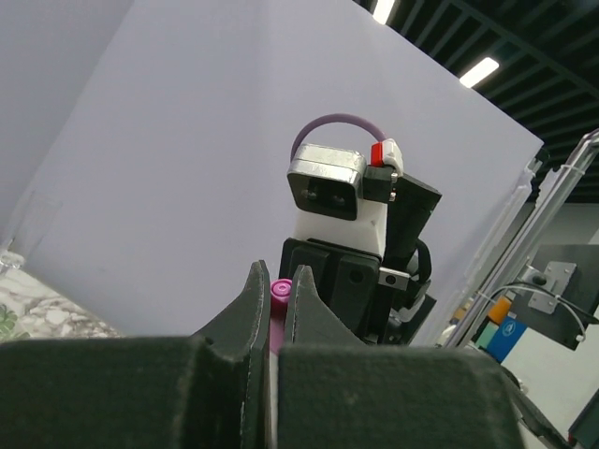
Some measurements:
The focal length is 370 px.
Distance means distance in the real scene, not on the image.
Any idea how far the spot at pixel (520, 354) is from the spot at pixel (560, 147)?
about 1874 millimeters
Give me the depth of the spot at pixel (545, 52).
about 2371 millimeters
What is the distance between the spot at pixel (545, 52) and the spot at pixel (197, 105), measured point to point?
about 2530 millimeters
